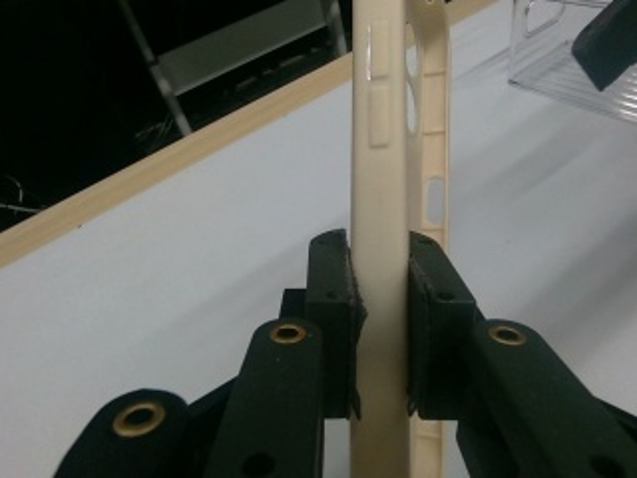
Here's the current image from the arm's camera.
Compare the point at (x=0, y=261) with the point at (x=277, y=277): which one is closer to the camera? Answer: the point at (x=277, y=277)
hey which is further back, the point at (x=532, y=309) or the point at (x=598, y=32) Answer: the point at (x=532, y=309)
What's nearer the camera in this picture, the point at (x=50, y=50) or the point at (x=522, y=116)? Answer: the point at (x=522, y=116)
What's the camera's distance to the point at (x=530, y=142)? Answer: 30.6cm
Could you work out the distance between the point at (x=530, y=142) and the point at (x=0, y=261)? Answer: 42.4cm
